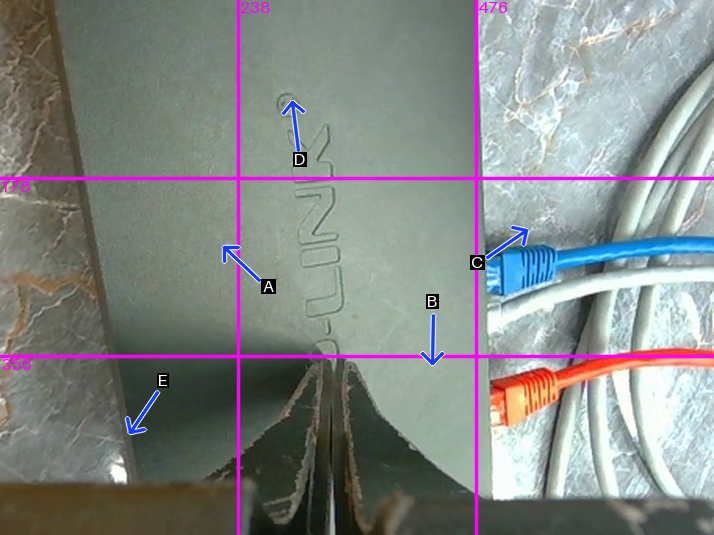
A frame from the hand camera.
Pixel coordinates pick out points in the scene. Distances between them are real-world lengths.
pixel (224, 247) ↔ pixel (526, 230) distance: 11.4 cm
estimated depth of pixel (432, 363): 16.6 cm
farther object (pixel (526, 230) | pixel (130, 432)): Pixel (526, 230)
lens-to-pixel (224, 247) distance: 13.7 cm
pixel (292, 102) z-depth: 14.0 cm
